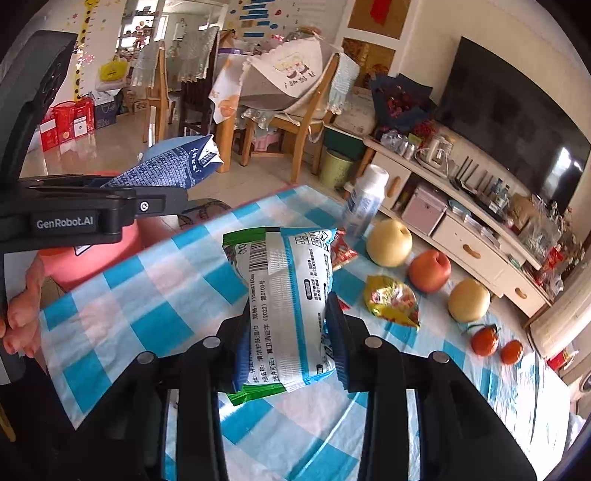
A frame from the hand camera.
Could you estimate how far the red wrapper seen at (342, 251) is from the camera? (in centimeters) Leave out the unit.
34.1

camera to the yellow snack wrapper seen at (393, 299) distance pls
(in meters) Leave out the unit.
0.295

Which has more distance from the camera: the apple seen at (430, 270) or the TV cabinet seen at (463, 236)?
TV cabinet

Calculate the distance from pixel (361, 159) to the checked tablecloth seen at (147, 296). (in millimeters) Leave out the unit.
1451

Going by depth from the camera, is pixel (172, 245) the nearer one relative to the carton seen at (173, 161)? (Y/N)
N

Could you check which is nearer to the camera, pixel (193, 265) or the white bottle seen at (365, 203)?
pixel (193, 265)

